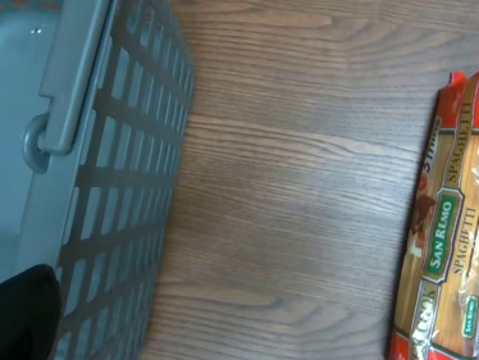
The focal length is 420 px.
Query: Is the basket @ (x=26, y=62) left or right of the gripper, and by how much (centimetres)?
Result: left: 25.5 centimetres
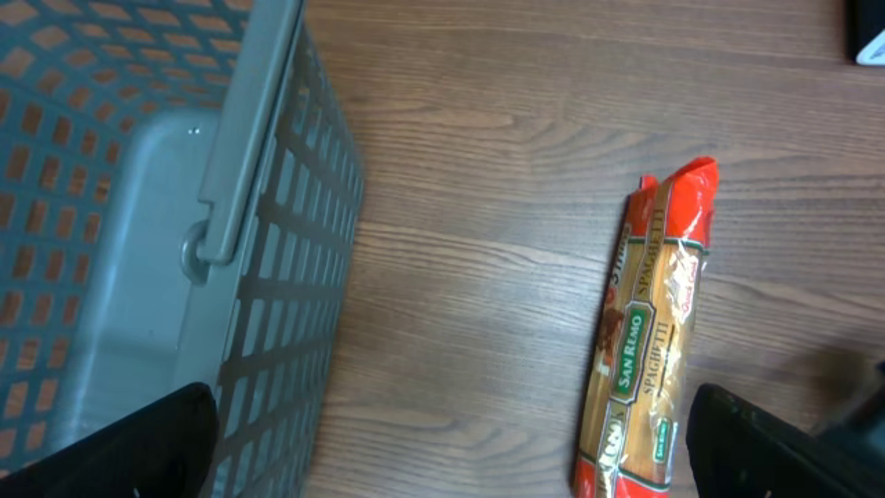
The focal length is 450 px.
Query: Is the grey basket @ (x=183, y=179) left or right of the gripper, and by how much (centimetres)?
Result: left: 26.1 centimetres
